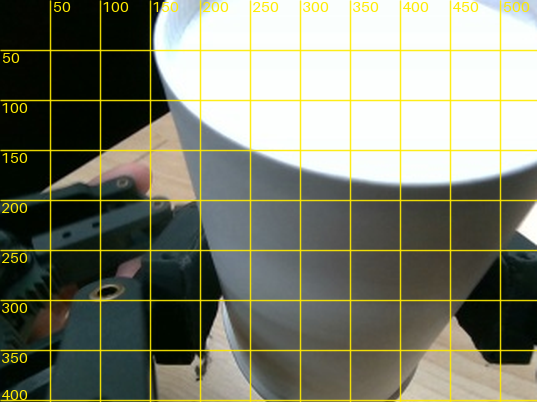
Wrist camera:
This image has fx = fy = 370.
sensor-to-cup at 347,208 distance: 1.5 inches
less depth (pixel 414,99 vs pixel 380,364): Pixel 414,99
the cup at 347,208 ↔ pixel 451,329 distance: 9.0 inches
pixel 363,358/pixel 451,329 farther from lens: Pixel 451,329
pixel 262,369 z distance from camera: 3.2 inches
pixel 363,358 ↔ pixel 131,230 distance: 4.0 inches
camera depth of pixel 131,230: 5.5 inches
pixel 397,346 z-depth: 2.5 inches
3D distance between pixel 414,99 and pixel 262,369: 2.5 inches
